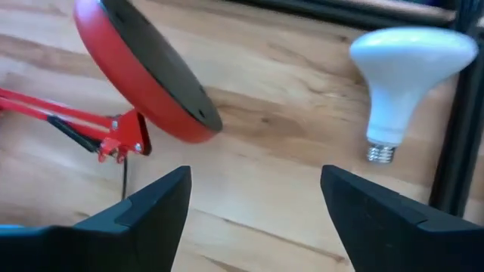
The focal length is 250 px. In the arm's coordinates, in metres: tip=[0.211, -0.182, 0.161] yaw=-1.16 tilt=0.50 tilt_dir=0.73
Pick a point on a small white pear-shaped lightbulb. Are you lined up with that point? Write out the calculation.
Small white pear-shaped lightbulb: at (409, 72)
Going straight down, the gripper lands at: (275, 170)
Error right in the picture: about 0.111 m
Error up in the picture: about 0.082 m
Picture right, in the arm's axes = (cos(yaw), sin(yaw)) = (cos(-1.16), sin(-1.16)) = (0.399, -0.917)
Picture up, in the arm's axes = (-sin(yaw), cos(yaw)) = (0.917, 0.399)
Move = error right * picture right + error up * picture up = 0.111 * (0.399, -0.917) + 0.082 * (0.917, 0.399) = (0.119, -0.069) m
Goal = tip + move = (0.211, -0.182) + (0.119, -0.069) = (0.330, -0.251) m
Distance to move = sqrt(0.119^2 + (-0.069)^2) = 0.138 m
Lined up (within 0.02 m)? 0.138 >= 0.02, so no
